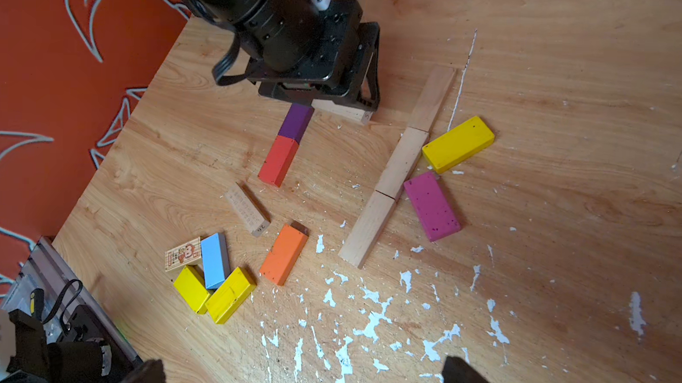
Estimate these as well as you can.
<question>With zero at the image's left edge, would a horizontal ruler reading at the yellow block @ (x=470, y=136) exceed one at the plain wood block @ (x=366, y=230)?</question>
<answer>yes</answer>
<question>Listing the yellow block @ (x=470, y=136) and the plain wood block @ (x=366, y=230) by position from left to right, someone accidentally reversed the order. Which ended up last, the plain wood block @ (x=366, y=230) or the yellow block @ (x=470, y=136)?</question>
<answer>the plain wood block</answer>
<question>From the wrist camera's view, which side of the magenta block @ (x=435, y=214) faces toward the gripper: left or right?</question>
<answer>left</answer>
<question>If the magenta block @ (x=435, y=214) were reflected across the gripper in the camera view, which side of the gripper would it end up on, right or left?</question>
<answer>left</answer>
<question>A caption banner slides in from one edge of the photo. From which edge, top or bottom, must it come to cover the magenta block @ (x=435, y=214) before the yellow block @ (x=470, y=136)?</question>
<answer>bottom</answer>
